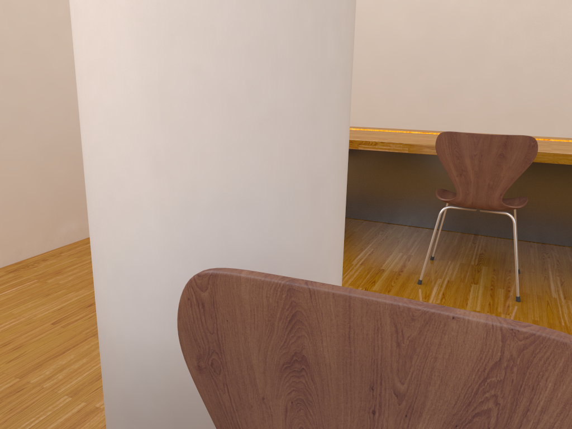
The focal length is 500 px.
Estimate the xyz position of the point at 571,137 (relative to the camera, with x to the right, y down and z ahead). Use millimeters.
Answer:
(2453, -665, 4261)

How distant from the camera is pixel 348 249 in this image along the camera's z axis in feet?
8.86

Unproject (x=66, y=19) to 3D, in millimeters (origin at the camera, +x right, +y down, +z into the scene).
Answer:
(-1116, -988, 2515)

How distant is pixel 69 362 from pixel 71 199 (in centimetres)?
133

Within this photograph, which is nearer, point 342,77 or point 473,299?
point 342,77

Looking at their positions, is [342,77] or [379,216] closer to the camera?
[342,77]

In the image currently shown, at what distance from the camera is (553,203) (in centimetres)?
281

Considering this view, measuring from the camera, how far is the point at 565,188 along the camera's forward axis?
2.77 metres

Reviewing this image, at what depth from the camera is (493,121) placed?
177 inches

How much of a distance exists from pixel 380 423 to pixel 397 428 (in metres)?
0.02

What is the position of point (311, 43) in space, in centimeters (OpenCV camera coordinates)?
(3, -22, 64)

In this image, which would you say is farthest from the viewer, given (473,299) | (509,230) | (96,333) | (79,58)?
(509,230)

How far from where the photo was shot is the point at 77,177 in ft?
8.88

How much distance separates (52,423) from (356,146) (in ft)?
5.75

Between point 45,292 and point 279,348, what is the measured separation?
191cm

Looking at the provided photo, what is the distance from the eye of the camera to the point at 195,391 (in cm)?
71

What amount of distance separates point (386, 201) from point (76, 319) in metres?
2.03

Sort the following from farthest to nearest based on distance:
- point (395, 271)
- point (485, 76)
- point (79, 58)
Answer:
point (485, 76) → point (395, 271) → point (79, 58)

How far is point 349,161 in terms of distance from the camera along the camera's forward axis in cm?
325

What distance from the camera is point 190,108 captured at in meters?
0.60

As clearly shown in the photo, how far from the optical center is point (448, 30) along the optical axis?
447 cm

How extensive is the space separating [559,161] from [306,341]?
203 centimetres

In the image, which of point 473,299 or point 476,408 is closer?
point 476,408
